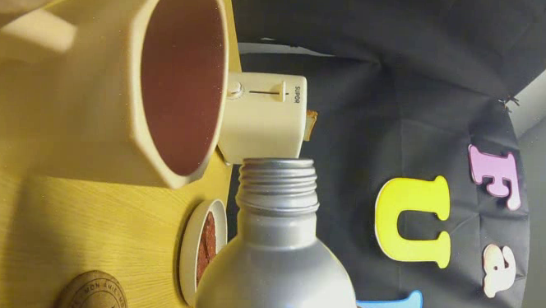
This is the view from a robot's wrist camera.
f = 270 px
Q1. Need the camera-distance difference: pixel (437, 194) minus the white appliance located at (264, 116).
A1. Taking the white appliance located at (264, 116) as the reference, pixel (437, 194) is farther away by 338 millimetres.

Q2. From this vantage point, how far off is the silver metal bottle located at (274, 279)?
A2. Relative to the camera, the silver metal bottle located at (274, 279) sits at a depth of 77 millimetres.

Q3. Does pixel (238, 154) lie farther from the camera than pixel (465, 213)?
A3. no

Q4. Can you estimate how far the white appliance located at (264, 116) is from the silver metal bottle located at (274, 279)?
A4. From the silver metal bottle located at (274, 279) to the white appliance located at (264, 116) it is 349 millimetres.

Q5. Tell me the distance between the camera and pixel (315, 54).
A5. The estimated depth of pixel (315, 54) from the camera is 975 millimetres.

Q6. How far back from the lens is pixel (323, 232)?
A6. Pixel (323, 232) has a depth from the camera of 669 millimetres.

